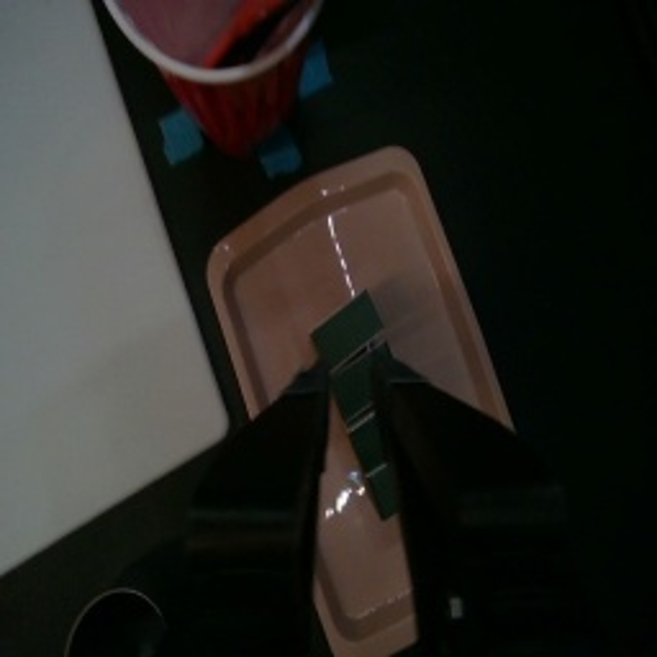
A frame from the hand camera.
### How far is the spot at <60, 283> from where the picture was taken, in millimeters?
258 mm

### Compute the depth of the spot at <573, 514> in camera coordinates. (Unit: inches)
10.7 in

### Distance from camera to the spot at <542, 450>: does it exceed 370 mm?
no

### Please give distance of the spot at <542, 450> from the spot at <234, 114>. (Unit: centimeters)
25.4 cm

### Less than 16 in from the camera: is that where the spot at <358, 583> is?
yes

